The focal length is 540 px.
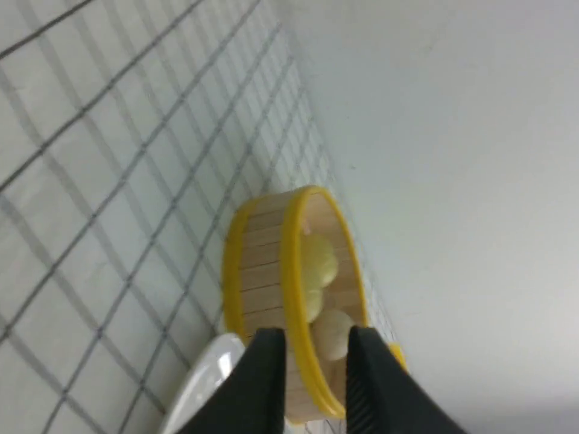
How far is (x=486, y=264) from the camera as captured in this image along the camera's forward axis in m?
0.92

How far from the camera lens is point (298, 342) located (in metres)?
0.42

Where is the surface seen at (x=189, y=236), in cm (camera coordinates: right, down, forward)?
(-8.2, 1.6, 44.9)

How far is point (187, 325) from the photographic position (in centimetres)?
41.6

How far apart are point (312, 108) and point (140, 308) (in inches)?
21.07

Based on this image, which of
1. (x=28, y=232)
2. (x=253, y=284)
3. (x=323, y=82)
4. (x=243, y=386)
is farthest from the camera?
(x=323, y=82)

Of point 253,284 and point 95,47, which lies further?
point 253,284

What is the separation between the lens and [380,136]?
83.2 cm

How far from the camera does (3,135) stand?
27.9cm

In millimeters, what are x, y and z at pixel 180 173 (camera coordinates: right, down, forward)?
(-91, -36, 453)

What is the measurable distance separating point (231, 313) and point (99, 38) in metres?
0.23

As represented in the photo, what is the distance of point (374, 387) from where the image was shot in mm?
88

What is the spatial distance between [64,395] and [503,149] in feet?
2.29

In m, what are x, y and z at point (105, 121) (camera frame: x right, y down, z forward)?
(-0.122, -0.063, 0.364)

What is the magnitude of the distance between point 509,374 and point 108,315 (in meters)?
0.94

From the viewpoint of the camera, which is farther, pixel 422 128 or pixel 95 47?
pixel 422 128

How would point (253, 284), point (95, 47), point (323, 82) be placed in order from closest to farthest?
point (95, 47) → point (253, 284) → point (323, 82)

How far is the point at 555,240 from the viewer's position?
86.9 centimetres

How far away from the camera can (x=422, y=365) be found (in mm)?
1099

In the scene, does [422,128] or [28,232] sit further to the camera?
[422,128]

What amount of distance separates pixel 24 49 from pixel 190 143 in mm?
191

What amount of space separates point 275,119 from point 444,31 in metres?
0.25

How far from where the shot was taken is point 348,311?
613 millimetres
